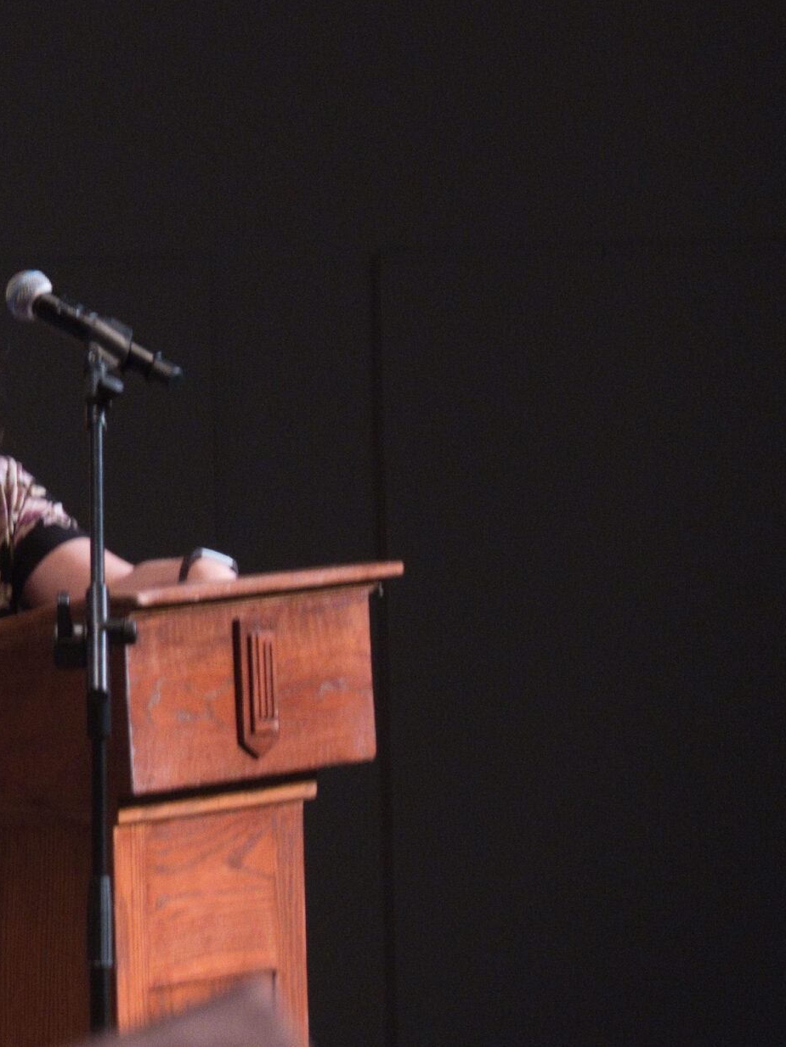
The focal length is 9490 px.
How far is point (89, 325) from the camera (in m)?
9.010
